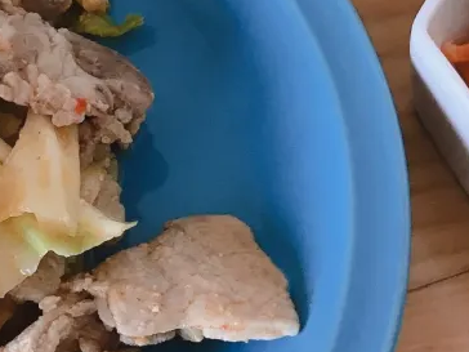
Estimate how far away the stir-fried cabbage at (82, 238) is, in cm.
26.3
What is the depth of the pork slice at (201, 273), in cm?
25.3
